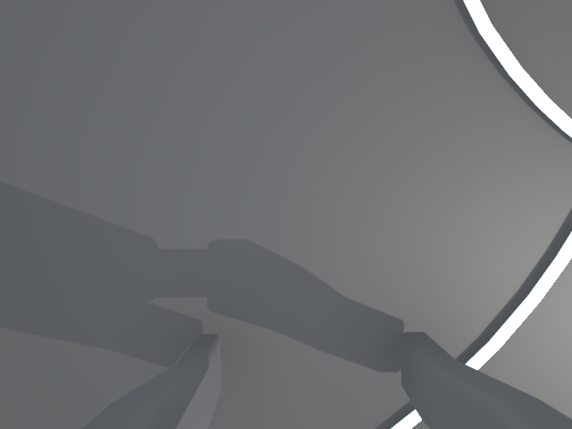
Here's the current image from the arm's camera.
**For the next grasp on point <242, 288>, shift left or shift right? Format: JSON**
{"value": "left"}

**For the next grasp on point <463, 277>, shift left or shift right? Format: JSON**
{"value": "right"}

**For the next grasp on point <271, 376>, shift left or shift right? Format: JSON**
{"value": "left"}

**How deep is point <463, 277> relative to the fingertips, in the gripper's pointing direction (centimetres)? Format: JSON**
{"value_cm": 0.6}

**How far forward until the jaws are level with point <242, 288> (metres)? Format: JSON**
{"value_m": 0.007}

